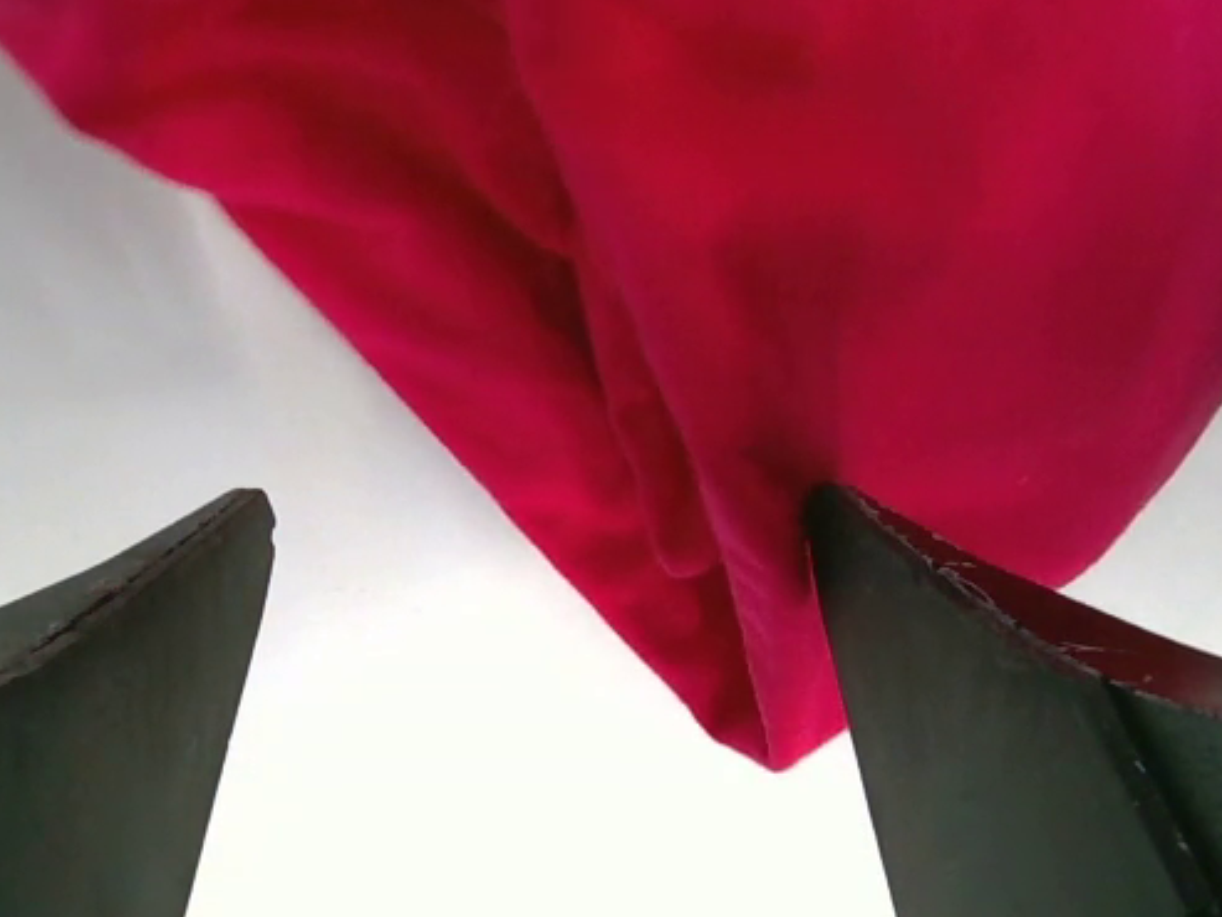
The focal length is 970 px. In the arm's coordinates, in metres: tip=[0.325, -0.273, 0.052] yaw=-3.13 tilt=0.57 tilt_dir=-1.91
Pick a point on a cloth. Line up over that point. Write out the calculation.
Cloth: pixel (742, 149)
Going straight down, the gripper lands at: (491, 429)
Gap right in the image ~ 0.030 m
Gap up in the image ~ 0.053 m
Image right, in the arm's axes = (cos(yaw), sin(yaw)) = (cos(-3.13), sin(-3.13)) = (-1.000, -0.012)
Image up, in the arm's axes = (-sin(yaw), cos(yaw)) = (0.012, -1.000)
Move = gap right * image right + gap up * image up = 0.030 * (-1.000, -0.012) + 0.053 * (0.012, -1.000) = (-0.029, -0.053) m
Target = tip + move = (0.325, -0.273) + (-0.029, -0.053) = (0.296, -0.326) m
Length of the move = sqrt((-0.029)**2 + (-0.053)**2) = 0.060 m
Lined up to begin with (within 0.02 m)? 0.060 >= 0.02, so no
